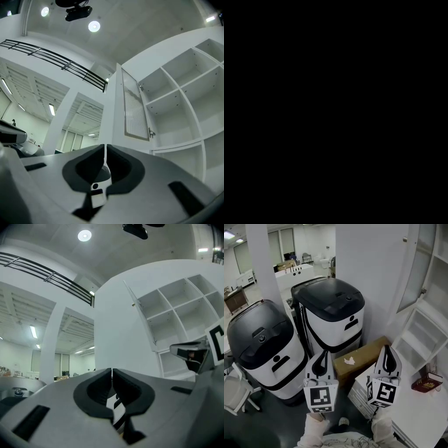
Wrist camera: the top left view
The estimated depth of the door at <134, 105> from the camera is 15 inches.
The estimated depth of pixel <74, 62> from the camera is 76 inches.
The estimated depth of pixel <85, 149> from the camera is 3 inches.
The estimated depth of pixel <91, 108> from the camera is 98 inches.
The estimated depth of pixel <112, 70> from the camera is 136 inches.
The estimated depth of pixel <133, 90> from the camera is 19 inches.
